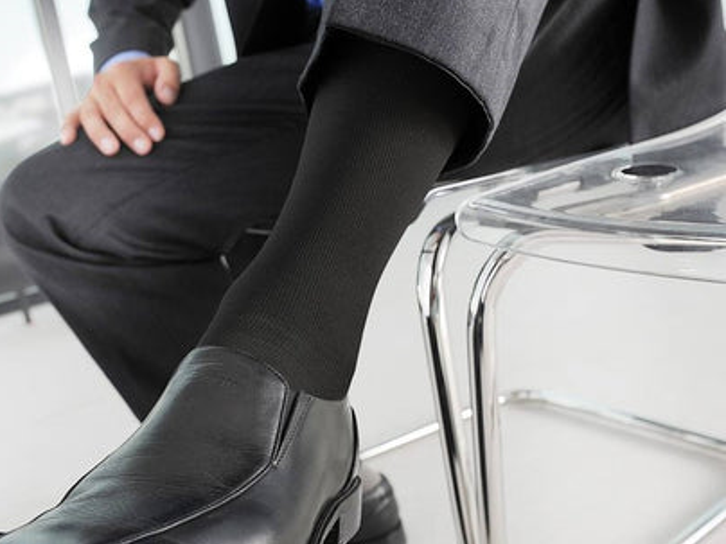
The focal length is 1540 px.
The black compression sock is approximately 81 millimeters in width.
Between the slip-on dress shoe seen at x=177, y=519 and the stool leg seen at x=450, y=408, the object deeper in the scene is the stool leg.
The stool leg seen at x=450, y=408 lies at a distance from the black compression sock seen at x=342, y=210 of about 258 millimeters.
